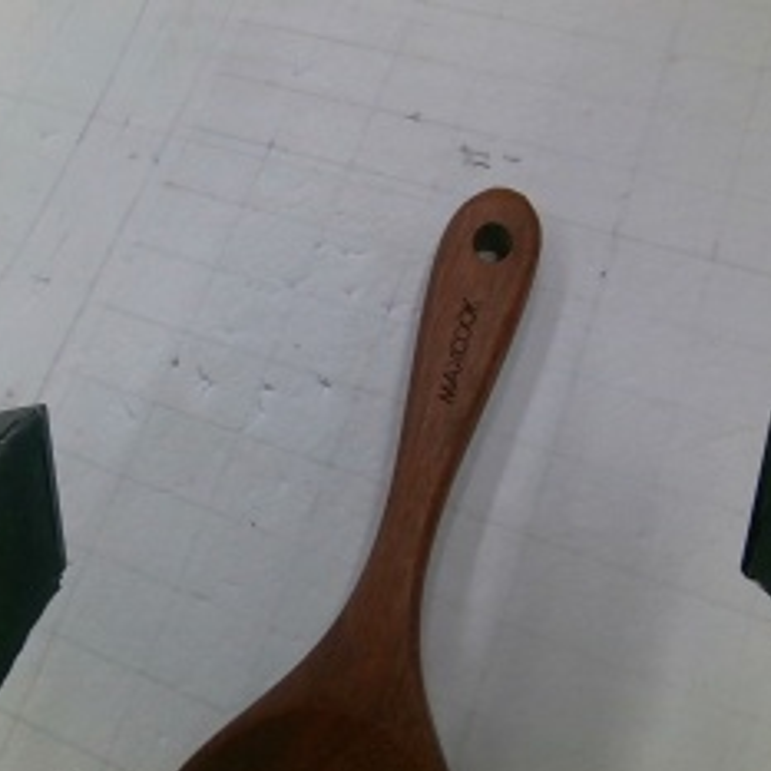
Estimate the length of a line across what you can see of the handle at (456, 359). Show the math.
Actual size: about 10.6 cm
Opposite edges: (378, 619), (508, 188)
Size in pixels = sqrt((508 - 378)^2 + (619 - 188)^2) = 450 px
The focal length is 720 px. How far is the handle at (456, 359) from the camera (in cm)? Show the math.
Depth = focal length * actual size / size in pixels = 720 * 10.6 / 450 = 17.0 cm
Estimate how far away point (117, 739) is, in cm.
15.8
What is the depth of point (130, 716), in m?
0.159
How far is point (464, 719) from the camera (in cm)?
15.1
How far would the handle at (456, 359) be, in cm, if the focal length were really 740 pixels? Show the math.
Depth = focal length * actual size / size in pixels = 740 * 10.6 / 450 = 17.4 cm
